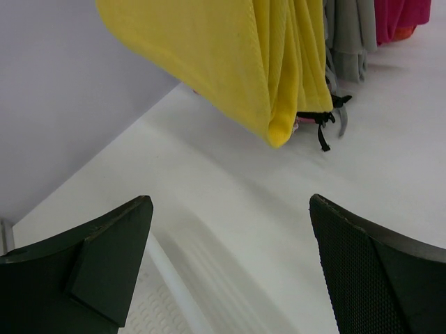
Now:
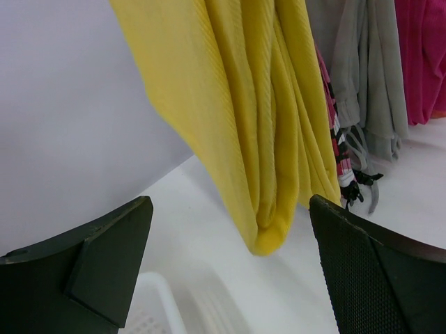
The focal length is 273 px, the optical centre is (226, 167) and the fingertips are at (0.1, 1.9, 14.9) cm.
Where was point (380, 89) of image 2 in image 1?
[350, 1]
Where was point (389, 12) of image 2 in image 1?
out of view
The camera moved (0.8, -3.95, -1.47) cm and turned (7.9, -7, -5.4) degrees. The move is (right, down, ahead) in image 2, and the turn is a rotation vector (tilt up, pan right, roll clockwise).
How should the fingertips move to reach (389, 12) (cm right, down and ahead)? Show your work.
In image 1: out of view, so can't triangulate
Estimated depth ≈ 25.1 cm
Right of the camera ≈ 15.2 cm
Down from the camera ≈ -14.4 cm
Offset = (right, down, depth) − fingertips = (15.2, -14.4, 25.1) − (0.1, 1.9, 14.9) = (15.1, -16.3, 10.2) cm
Would the fingertips close on that exact spot? no
